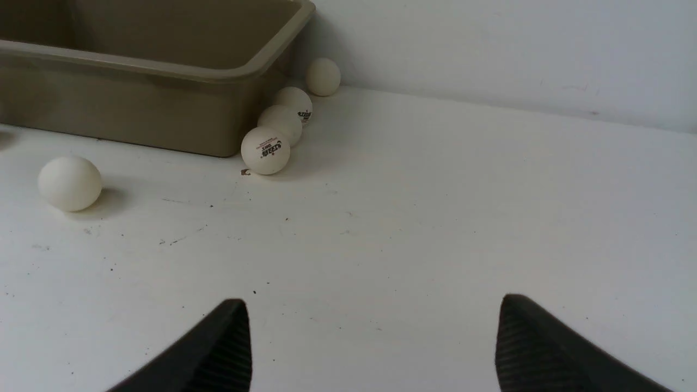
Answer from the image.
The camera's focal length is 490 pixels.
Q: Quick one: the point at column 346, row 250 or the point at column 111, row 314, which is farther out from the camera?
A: The point at column 346, row 250
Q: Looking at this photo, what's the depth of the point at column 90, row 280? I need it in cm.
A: Approximately 31.4 centimetres
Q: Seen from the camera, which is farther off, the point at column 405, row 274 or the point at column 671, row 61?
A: The point at column 671, row 61
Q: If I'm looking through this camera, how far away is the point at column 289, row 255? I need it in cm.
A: Approximately 34.6 centimetres
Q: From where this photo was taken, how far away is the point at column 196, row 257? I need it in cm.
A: Approximately 33.8 centimetres
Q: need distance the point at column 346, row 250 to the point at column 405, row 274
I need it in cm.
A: Approximately 4.6 centimetres
